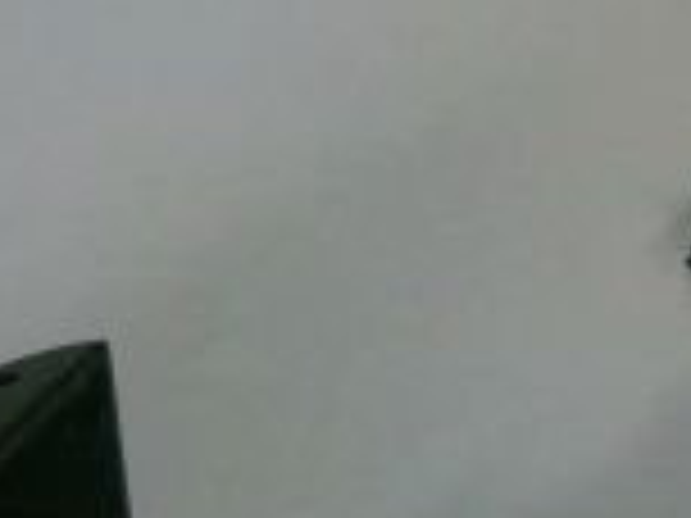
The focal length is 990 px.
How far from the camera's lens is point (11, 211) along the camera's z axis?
186mm

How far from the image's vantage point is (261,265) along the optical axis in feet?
0.57

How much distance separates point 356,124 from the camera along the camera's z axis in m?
0.19

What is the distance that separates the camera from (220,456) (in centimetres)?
15.7

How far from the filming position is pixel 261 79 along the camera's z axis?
0.20 m

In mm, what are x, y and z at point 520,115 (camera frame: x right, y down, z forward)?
(33, -27, 183)

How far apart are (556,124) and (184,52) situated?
7.4 centimetres

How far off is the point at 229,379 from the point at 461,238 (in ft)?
0.15

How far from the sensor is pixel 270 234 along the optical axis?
17.7 cm

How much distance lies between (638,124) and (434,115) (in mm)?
38

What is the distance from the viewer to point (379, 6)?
0.20 meters

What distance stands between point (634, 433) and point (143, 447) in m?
0.08

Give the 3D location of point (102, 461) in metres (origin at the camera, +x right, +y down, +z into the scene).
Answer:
(-0.021, 0.018, 0.089)

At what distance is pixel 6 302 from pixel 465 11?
0.332 ft

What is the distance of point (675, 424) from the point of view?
0.15 m

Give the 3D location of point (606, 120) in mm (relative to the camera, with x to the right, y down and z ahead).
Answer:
(49, -26, 180)

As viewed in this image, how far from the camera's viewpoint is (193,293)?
0.17 meters
